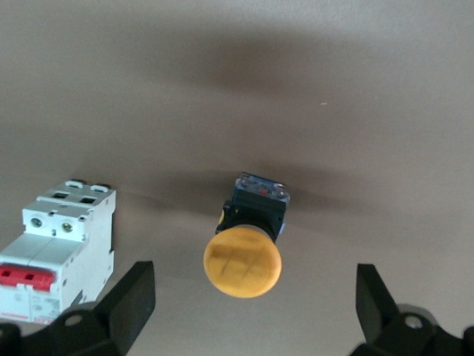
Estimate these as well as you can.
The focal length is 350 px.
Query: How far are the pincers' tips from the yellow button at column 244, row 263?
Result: 0.8 centimetres in a straight line.
